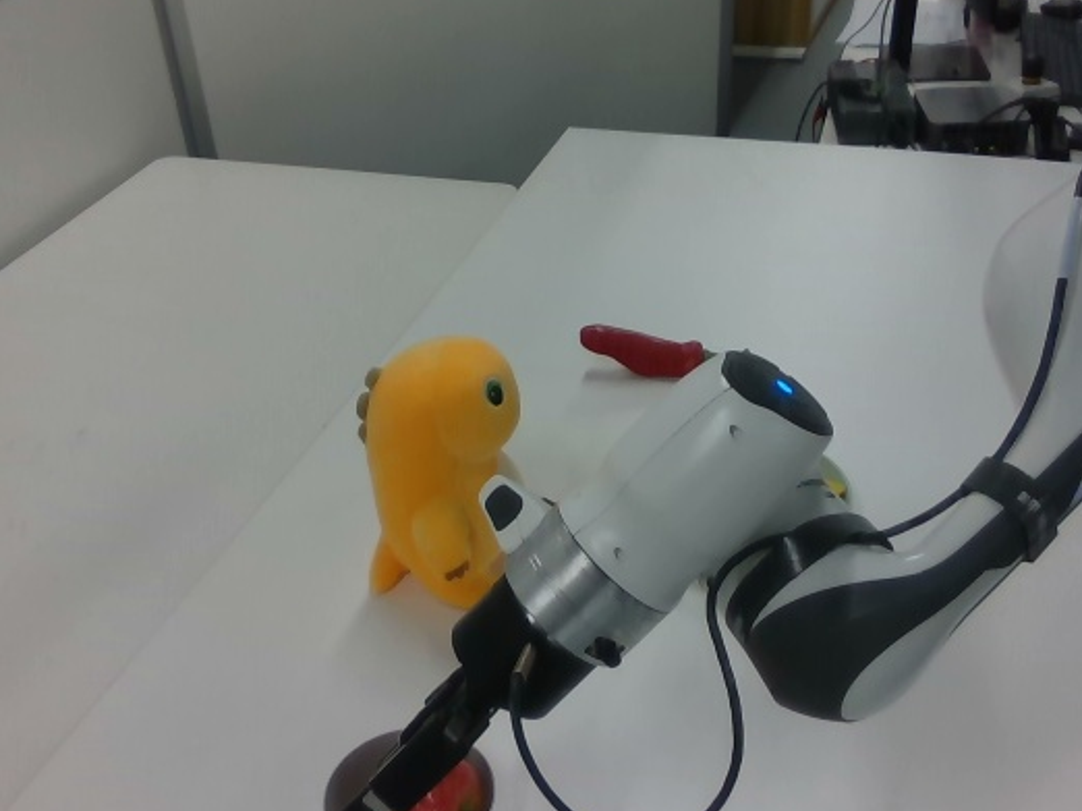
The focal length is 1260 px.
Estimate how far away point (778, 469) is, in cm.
63.7
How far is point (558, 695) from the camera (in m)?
0.698
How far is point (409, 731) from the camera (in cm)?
71.1
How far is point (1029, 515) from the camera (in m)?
0.662
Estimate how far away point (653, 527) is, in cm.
64.8
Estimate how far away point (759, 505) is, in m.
0.646
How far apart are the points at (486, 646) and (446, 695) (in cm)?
4.8
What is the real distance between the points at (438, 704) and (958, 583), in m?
0.289
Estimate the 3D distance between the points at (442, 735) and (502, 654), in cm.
5.4
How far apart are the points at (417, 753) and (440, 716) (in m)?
0.030
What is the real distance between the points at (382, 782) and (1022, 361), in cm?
41.7
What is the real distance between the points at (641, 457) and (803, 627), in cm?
12.4
